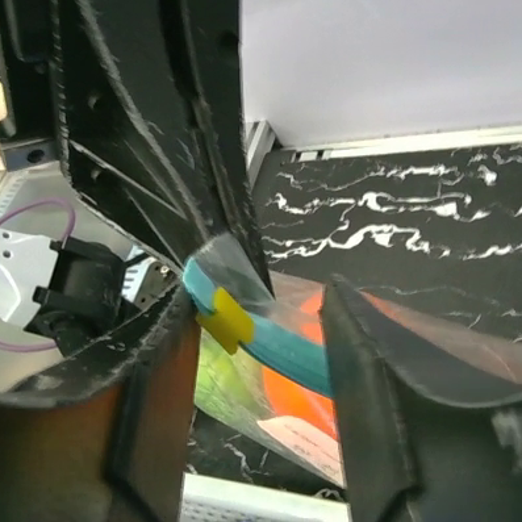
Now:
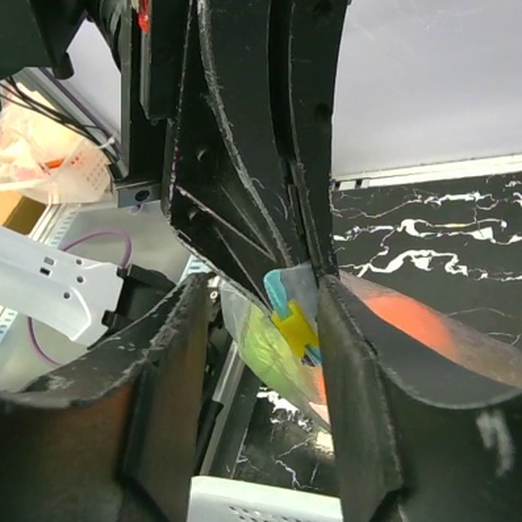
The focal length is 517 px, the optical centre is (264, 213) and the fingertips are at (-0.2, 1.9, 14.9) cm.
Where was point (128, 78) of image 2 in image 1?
out of view
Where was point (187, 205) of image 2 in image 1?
[88, 164]
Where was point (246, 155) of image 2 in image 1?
[138, 96]
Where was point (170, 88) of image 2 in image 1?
[43, 21]
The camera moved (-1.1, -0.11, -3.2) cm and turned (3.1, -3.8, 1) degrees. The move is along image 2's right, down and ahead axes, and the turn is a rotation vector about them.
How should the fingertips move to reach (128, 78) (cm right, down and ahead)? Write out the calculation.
In image 1: out of view, so can't triangulate
Depth by eye ≈ 17.3 cm
Right of the camera = (x − centre x) × depth ÷ focal length = (128 − 264) × 17.3 ÷ 517 = -4.6 cm
Down from the camera = (y − centre y) × depth ÷ focal length = (78 − 213) × 17.3 ÷ 517 = -4.5 cm
From the fingertips = (right, down, depth) − fingertips = (-4.6, -4.5, 17.3) − (-0.2, 1.9, 14.9) = (-4.4, -6.4, 2.4) cm
Would closing now pinch that exact spot? no
